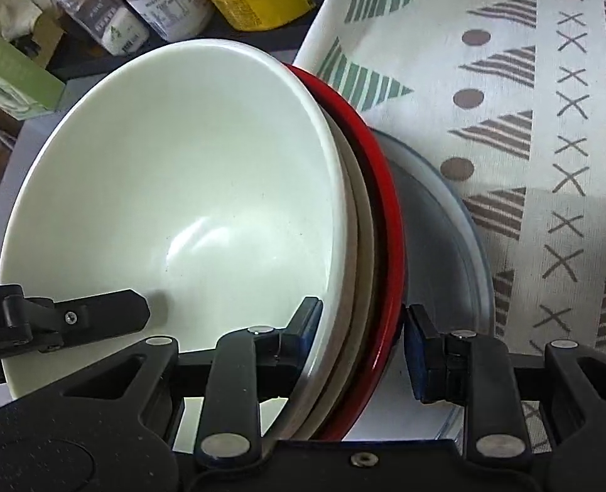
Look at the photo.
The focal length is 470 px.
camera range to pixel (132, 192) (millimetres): 185
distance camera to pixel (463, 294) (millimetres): 176
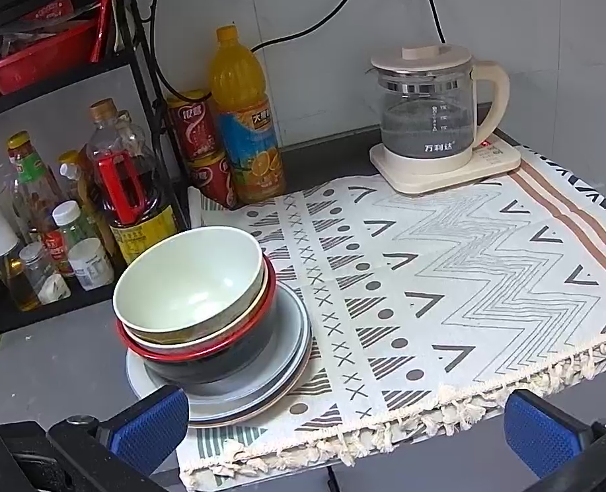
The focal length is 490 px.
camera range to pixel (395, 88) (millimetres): 675
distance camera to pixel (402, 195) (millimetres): 734
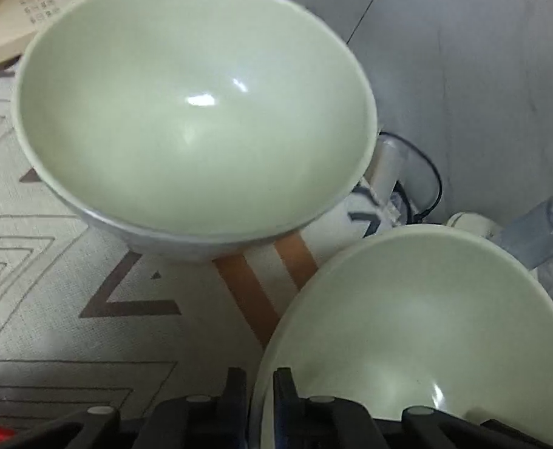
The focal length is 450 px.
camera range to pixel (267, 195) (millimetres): 232
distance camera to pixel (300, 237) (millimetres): 239
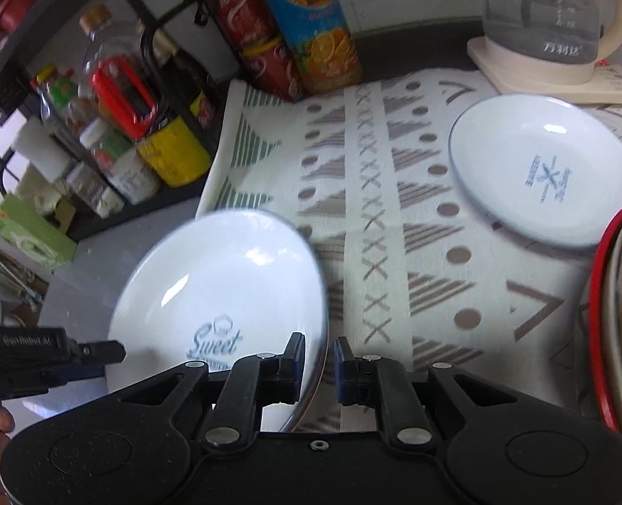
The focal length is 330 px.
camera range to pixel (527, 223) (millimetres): 203
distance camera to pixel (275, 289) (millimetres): 209
